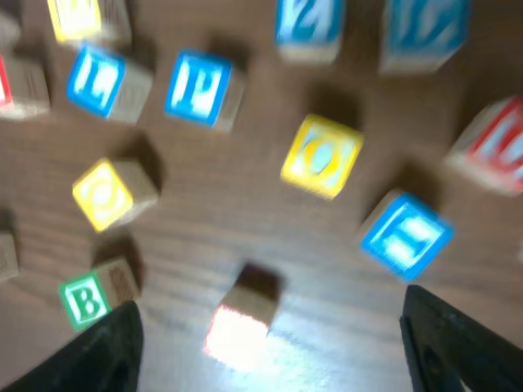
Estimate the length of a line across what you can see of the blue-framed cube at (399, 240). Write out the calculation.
Real size: about 3.3 cm
Endpoints: (383, 262), (426, 206)
Size in pixels = sqrt((426 - 383)^2 + (262 - 206)^2) = 71 px
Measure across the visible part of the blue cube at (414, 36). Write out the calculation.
Real size: about 3.4 cm
Endpoints: (385, 36), (466, 36)
Size in pixels = 466 - 385 = 81 px
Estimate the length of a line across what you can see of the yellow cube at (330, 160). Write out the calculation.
Real size: about 3.0 cm
Endpoints: (293, 144), (351, 169)
Size in pixels = sqrt((351 - 293)^2 + (169 - 144)^2) = 63 px
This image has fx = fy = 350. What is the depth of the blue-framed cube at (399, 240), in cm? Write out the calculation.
Distance from the camera = focal length * real size / size in pixels = 350 * 3.3 / 71 = 16.3 cm
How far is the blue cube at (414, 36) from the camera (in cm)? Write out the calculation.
Distance from the camera = focal length * real size / size in pixels = 350 * 3.4 / 81 = 14.7 cm
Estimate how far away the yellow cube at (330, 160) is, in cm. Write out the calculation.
Distance from the camera = focal length * real size / size in pixels = 350 * 3.0 / 63 = 16.7 cm
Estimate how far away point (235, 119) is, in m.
0.208
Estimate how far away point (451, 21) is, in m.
0.152
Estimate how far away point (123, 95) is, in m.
0.195
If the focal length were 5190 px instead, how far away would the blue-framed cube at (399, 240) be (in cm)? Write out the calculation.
Distance from the camera = focal length * real size / size in pixels = 5190 * 3.3 / 71 = 241.2 cm
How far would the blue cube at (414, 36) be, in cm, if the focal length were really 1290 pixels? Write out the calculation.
Distance from the camera = focal length * real size / size in pixels = 1290 * 3.4 / 81 = 54.1 cm
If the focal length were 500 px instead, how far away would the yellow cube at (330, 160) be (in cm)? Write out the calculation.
Distance from the camera = focal length * real size / size in pixels = 500 * 3.0 / 63 = 23.8 cm
